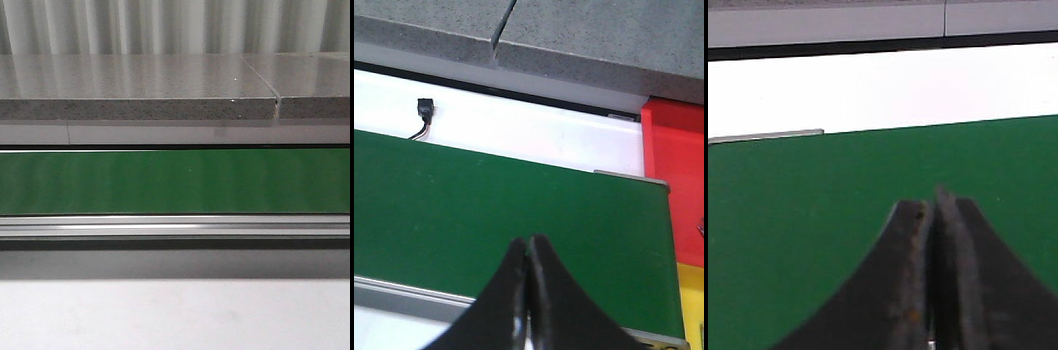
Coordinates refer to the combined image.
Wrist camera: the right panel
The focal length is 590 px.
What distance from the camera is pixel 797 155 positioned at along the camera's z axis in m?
0.382

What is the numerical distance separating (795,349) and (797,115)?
45.3 centimetres

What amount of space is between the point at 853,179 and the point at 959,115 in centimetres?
16.9

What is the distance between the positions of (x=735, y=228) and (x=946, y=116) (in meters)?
0.222

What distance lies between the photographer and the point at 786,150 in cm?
38.5

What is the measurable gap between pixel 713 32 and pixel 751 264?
30.4 centimetres

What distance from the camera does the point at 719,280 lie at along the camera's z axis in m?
0.323

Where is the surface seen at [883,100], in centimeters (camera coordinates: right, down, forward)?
(0.0, -6.6, 52.3)

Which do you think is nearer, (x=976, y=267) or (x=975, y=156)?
(x=976, y=267)

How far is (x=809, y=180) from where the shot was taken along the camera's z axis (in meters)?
0.367

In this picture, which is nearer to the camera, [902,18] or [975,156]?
[975,156]

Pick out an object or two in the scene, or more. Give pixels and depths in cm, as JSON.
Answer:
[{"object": "smooth green belt", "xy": [1027, 202], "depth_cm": 34.6}]

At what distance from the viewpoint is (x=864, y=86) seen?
21.09 inches

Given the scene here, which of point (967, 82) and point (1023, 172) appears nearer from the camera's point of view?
point (1023, 172)

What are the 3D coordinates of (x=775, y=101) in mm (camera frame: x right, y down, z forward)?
(-95, -65, 527)

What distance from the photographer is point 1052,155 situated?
0.370m

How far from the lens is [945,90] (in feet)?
1.733

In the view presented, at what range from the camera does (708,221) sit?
35.0cm
